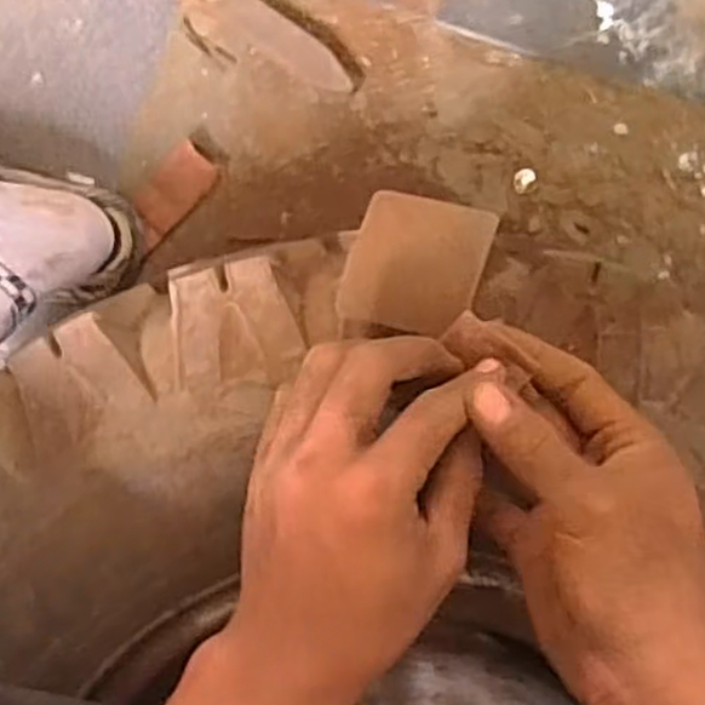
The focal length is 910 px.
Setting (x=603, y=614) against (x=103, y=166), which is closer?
(x=603, y=614)

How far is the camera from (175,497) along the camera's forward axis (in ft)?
1.545

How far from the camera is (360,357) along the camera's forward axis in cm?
34.8

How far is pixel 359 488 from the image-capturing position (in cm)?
32.3

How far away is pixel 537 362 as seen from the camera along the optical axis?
386 millimetres

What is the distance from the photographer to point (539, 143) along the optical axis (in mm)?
663

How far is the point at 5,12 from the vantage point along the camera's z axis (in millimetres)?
672

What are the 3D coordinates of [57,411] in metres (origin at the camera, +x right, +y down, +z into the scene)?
(-0.159, 0.031, 0.480)

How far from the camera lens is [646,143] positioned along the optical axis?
653mm

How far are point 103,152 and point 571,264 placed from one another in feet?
1.235

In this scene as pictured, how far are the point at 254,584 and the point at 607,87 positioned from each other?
469 millimetres

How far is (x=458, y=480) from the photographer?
0.361 metres

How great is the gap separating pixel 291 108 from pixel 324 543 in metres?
0.421

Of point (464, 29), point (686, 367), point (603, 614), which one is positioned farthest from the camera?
point (464, 29)

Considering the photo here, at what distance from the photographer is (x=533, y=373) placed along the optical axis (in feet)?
1.255

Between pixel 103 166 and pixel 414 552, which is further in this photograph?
pixel 103 166

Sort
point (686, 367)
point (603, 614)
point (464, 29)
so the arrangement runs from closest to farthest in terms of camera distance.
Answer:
1. point (603, 614)
2. point (686, 367)
3. point (464, 29)

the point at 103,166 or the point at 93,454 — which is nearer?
the point at 93,454

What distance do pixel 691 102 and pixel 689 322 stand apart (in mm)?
223

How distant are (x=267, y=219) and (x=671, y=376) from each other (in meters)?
0.322

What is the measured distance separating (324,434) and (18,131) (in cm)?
45.9

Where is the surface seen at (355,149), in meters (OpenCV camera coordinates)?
(0.001, -0.149, 0.665)

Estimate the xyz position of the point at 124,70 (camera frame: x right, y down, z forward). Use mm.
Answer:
(-173, -212, 673)
